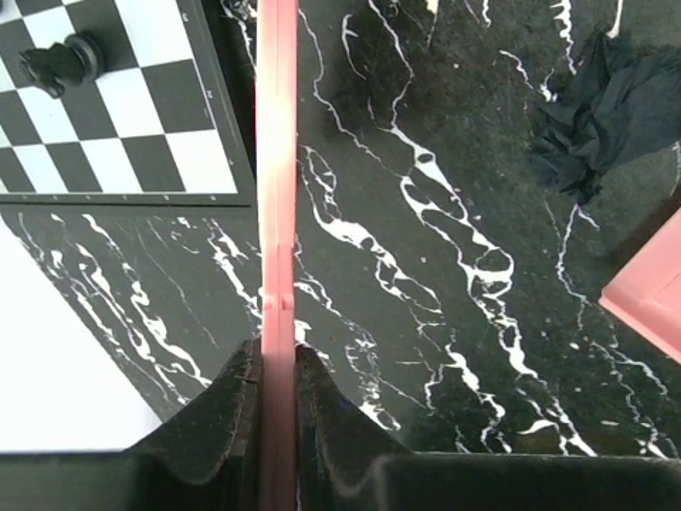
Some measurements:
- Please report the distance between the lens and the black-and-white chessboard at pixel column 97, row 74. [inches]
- 11.2 inches.
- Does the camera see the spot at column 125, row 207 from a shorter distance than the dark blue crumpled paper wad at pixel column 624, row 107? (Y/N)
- N.
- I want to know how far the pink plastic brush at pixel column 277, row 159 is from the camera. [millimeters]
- 133 millimeters.
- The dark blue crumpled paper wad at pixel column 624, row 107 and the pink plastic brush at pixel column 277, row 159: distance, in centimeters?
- 14.1 centimeters.
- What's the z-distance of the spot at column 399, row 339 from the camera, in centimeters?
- 33.6 centimeters.
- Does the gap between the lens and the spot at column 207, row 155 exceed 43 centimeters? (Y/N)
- N.
